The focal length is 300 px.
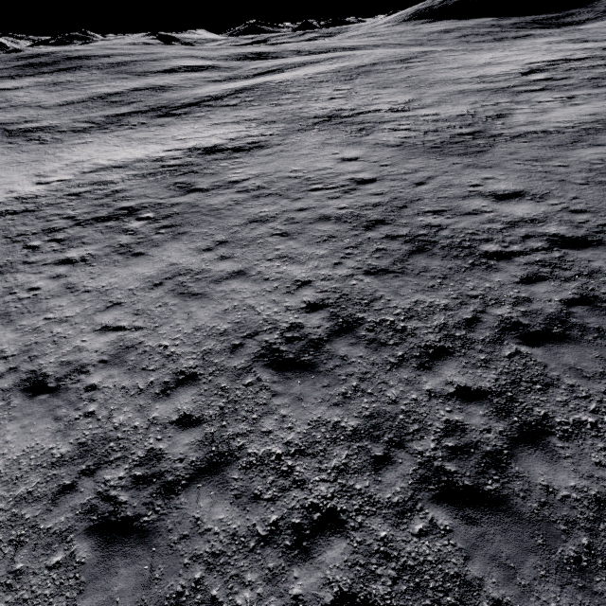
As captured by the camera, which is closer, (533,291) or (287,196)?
(533,291)

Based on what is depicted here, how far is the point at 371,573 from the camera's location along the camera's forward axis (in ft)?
14.7

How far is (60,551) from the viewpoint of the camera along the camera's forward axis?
4.95m

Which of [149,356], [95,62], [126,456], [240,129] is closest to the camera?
[126,456]

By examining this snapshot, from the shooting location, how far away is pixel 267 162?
17.5 metres

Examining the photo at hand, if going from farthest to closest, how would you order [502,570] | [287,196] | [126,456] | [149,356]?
1. [287,196]
2. [149,356]
3. [126,456]
4. [502,570]

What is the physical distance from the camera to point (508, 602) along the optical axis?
418 centimetres

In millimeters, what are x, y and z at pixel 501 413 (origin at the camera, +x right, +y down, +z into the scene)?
(3849, 2140, 5879)

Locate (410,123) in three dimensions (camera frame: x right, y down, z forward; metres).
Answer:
(6.61, -11.03, 18.62)

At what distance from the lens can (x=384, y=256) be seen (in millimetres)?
9680

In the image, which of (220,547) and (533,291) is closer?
(220,547)

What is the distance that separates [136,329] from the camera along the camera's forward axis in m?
8.39

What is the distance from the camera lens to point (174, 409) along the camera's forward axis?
6.54 meters

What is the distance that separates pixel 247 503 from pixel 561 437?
18.8ft

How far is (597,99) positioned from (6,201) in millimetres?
33633

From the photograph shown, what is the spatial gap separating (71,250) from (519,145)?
20.0 meters

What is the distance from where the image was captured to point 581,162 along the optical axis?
39.3 feet

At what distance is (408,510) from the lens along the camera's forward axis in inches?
196

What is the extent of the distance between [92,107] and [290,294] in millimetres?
44051

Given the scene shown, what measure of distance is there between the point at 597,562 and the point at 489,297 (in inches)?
209

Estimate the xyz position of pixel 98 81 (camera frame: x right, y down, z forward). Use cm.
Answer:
(-3531, -3826, 5244)

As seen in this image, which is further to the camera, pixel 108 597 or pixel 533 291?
pixel 533 291

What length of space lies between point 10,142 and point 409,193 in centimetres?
3501
